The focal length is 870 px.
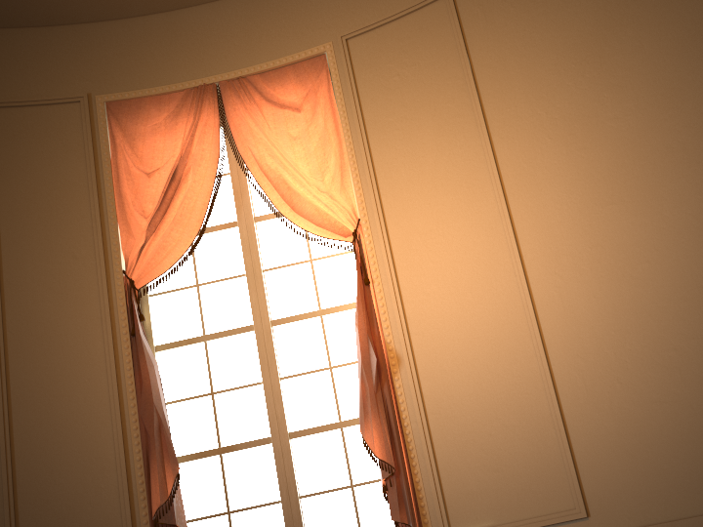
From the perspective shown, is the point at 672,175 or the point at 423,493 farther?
the point at 423,493

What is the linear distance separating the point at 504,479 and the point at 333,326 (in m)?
1.28

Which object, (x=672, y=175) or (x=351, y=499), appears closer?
(x=672, y=175)

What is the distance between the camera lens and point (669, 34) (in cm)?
380

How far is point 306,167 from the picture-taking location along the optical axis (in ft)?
15.8

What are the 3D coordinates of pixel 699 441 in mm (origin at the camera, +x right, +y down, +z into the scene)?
(1448, 742, 3524)

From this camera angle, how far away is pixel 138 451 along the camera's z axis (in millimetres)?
4389

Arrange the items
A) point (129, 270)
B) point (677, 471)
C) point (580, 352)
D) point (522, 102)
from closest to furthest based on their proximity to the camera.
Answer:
1. point (677, 471)
2. point (580, 352)
3. point (522, 102)
4. point (129, 270)

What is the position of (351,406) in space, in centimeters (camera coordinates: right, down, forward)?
(0, 76, 458)

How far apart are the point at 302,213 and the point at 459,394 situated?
129cm

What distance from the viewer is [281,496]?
448 cm

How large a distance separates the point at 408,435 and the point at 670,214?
1617 mm

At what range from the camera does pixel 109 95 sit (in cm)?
505

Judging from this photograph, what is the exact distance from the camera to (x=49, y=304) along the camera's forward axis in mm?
4610

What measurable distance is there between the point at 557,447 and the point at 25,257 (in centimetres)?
290

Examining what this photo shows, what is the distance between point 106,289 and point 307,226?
1102mm

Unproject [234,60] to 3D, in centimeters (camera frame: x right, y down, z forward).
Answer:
(-67, -117, 507)

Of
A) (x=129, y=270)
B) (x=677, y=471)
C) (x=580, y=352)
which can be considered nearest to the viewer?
(x=677, y=471)

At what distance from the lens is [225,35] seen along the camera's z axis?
16.8 ft

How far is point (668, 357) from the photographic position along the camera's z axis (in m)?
3.65

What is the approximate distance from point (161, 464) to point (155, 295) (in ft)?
3.47

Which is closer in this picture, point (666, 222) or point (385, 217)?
point (666, 222)

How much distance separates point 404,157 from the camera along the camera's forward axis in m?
4.59
